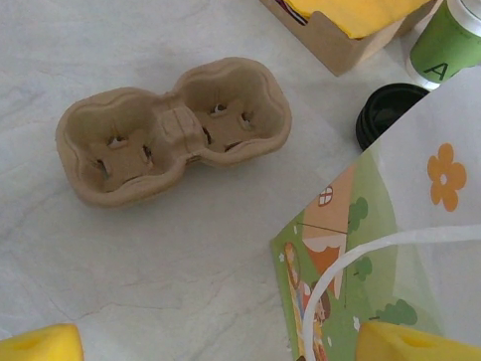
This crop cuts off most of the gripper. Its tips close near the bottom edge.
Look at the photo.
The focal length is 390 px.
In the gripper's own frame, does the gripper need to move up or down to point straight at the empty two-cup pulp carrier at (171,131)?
down
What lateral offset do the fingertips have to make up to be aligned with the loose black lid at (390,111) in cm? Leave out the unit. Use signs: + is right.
+19.2
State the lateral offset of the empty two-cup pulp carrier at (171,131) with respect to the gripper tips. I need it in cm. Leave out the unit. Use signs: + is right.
-3.9
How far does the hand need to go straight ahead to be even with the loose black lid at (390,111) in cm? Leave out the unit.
35.5
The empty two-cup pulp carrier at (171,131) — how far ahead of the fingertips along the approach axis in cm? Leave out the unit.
27.4
